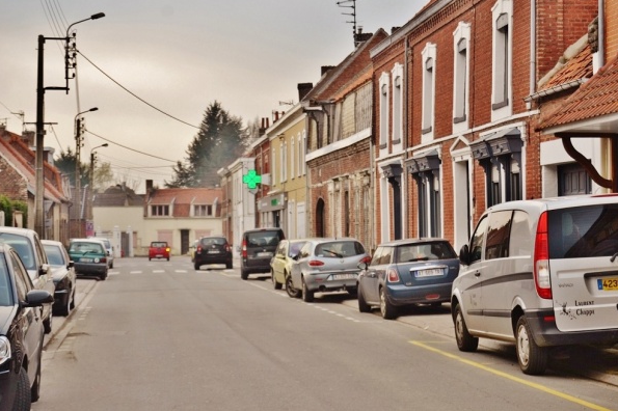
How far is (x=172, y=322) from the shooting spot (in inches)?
850

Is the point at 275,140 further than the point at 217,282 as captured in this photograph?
Yes

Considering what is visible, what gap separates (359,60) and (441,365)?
42.3 metres

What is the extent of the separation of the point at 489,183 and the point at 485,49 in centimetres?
303

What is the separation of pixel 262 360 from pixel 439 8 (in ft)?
57.6

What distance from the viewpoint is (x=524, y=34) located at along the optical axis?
24.0 metres

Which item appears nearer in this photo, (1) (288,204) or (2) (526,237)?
(2) (526,237)

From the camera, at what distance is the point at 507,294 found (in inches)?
529

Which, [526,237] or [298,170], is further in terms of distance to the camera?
[298,170]

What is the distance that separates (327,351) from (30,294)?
20.3 ft

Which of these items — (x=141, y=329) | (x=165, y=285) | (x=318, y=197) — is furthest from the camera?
(x=318, y=197)

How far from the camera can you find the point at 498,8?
25434 mm

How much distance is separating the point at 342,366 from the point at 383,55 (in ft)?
81.6

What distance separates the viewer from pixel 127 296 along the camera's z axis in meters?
32.0

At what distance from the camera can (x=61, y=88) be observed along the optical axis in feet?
118

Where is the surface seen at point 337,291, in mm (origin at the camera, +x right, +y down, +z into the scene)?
(733, 2239, 30719)

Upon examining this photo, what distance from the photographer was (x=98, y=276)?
4585cm

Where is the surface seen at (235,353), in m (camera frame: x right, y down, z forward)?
(-0.97, 1.95, 15.52)

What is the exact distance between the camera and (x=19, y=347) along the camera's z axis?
913 centimetres

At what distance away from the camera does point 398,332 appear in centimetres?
1913

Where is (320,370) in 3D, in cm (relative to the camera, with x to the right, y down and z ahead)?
(13, 188, 1341)

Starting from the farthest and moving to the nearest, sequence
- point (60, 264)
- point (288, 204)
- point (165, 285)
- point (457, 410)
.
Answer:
point (288, 204), point (165, 285), point (60, 264), point (457, 410)

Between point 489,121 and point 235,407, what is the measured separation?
55.0 ft
